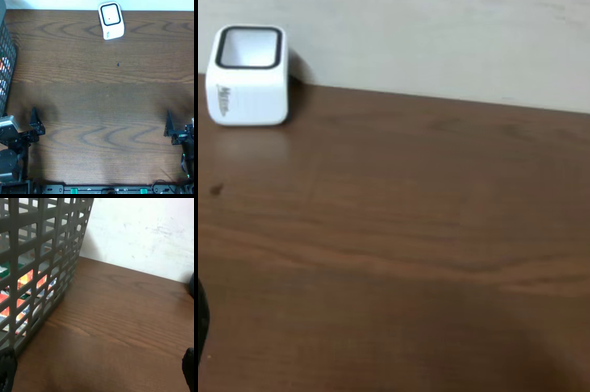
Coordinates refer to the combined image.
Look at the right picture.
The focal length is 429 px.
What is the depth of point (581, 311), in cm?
31.2
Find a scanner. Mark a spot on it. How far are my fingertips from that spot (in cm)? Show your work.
Where the fingertips would meet: at (412, 310), depth ≈ 9.5 cm
Scanner: at (247, 75), depth ≈ 46.1 cm
Ahead = object depth − fingertip depth = 46.1 − 9.5 = 36.6 cm
Right of the fingertips ≈ -18.0 cm
Down from the fingertips ≈ -11.9 cm
Distance = √(ahead² + right² + down²) = √(36.6² + (-18.0)² + (-11.9)²) = 42.5 cm
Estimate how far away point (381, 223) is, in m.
0.375
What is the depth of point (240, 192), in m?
0.393
